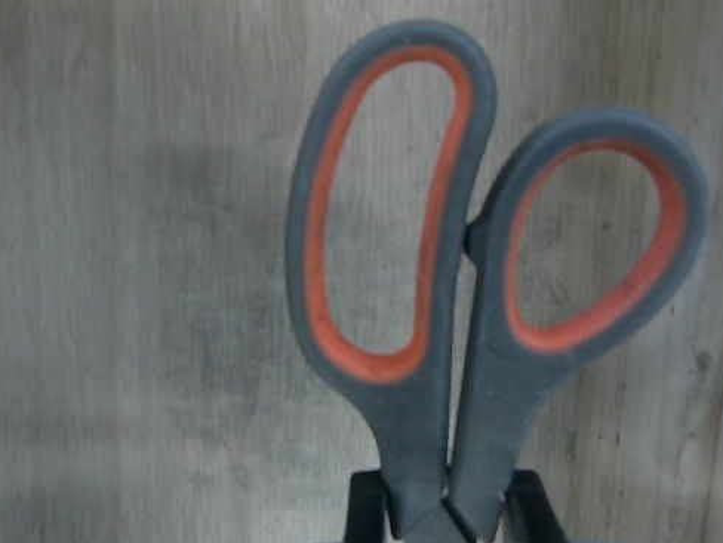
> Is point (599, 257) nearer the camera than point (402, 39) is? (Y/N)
N
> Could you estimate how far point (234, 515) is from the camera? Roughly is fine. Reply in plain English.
In camera coordinates, point (234, 515) has a depth of 9 in.
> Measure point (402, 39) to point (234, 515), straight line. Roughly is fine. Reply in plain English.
The Euclidean distance from point (402, 39) to point (234, 515) measures 6 in.
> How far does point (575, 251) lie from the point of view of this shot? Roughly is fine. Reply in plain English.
The distance from the camera to point (575, 251) is 8 in.
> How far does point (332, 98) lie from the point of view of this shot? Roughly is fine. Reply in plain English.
In camera coordinates, point (332, 98) has a depth of 5 in.
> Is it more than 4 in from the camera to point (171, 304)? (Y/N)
Y
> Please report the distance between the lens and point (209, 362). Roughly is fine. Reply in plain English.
The distance from the camera to point (209, 362) comes out to 8 in.
